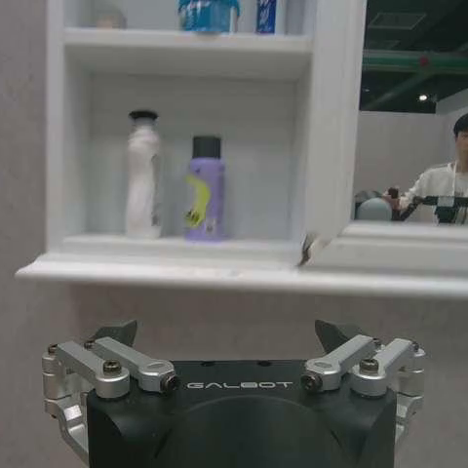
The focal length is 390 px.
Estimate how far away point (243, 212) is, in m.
0.502
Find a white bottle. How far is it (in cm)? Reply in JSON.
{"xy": [143, 143], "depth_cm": 43.5}
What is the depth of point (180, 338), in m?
0.526
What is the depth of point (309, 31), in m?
0.409
